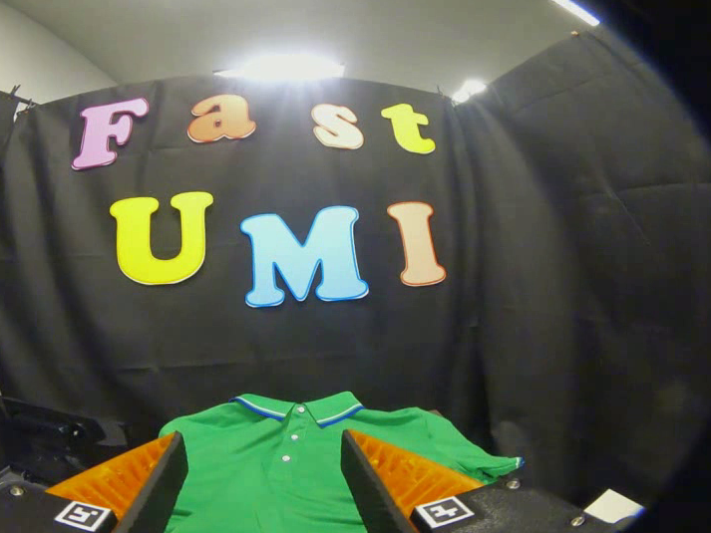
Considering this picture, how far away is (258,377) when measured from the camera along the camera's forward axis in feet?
2.777

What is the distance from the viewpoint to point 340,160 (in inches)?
39.64

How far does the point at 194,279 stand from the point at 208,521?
79.4cm

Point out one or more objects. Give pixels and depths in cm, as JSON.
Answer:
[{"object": "dark fixture", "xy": [50, 430], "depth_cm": 27.2}, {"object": "green polo shirt", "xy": [270, 497], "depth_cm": 20.7}, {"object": "ceiling lights", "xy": [286, 66], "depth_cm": 234.2}]

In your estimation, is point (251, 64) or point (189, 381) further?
point (251, 64)

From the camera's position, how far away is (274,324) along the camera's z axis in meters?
0.882

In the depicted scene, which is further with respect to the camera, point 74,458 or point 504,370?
point 504,370

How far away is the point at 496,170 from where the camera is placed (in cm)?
99.6

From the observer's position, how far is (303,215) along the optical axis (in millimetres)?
946

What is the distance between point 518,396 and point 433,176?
0.822m

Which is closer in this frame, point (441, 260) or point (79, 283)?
point (79, 283)

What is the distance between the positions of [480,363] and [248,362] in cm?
71.2

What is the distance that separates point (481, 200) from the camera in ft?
3.438

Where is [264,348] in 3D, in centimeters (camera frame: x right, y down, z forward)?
(-25.0, 26.4, 86.6)

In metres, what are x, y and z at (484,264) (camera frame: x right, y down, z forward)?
(0.422, -0.017, 1.009)

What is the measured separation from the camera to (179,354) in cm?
78.7

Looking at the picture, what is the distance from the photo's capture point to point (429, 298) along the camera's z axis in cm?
98.2

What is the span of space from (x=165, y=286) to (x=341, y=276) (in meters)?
0.511
